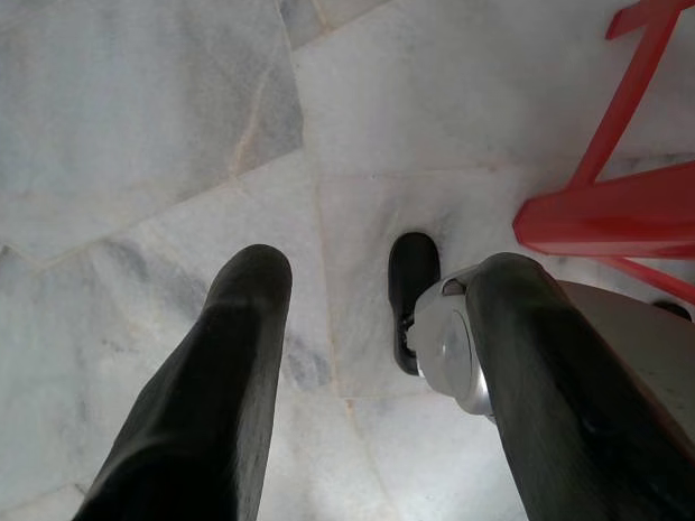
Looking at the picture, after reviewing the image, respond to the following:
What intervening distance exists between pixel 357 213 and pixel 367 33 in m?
0.246

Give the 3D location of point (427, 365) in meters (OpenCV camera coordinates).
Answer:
(0.070, 0.093, 0.403)

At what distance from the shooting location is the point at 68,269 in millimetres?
673

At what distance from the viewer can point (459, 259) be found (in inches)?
25.07

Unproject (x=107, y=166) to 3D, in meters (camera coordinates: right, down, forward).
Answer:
(-0.349, -0.137, 0.656)

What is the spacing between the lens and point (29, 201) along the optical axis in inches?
26.31

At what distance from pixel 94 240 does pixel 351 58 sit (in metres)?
0.453

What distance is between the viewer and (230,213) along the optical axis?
649 mm

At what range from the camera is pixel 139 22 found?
2.087 ft

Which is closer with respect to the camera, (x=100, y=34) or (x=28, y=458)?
(x=100, y=34)

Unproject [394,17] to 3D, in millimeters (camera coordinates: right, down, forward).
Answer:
(63, -330, 614)

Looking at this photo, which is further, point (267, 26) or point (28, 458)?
point (28, 458)

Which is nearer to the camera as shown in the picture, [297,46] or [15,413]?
[297,46]

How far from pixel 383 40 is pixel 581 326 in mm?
626

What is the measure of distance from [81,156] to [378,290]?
47.2cm

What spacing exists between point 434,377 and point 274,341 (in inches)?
12.69

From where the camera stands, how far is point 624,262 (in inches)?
19.75

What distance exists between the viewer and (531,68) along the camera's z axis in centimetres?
61.1

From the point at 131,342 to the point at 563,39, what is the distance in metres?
0.744

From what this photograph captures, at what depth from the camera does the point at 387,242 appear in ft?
2.098

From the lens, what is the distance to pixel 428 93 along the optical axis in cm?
62.0
